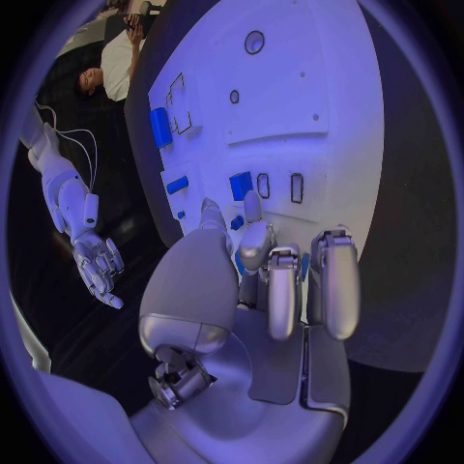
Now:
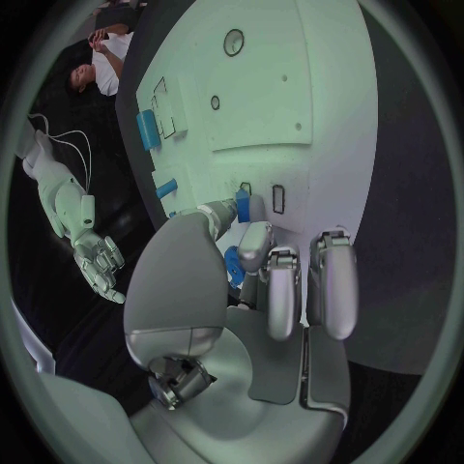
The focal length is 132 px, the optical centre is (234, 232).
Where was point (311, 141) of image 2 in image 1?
[328, 130]
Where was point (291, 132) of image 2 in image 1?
[309, 122]
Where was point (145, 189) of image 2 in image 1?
[151, 192]
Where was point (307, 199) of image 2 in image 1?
[324, 188]
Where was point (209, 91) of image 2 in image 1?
[228, 86]
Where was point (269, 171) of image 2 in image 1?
[287, 160]
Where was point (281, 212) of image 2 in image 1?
[299, 201]
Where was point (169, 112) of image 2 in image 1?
[185, 107]
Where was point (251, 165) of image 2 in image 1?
[270, 156]
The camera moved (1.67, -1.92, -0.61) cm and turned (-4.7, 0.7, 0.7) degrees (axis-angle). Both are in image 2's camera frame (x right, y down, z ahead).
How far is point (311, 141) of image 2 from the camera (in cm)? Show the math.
Match in image 1: (328, 130)
Lens distortion: too large to triangulate
Estimated depth ≈ 8.3 cm
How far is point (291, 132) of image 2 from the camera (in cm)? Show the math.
Match in image 1: (309, 122)
Lens distortion: too large to triangulate
Estimated depth ≈ 8.7 cm
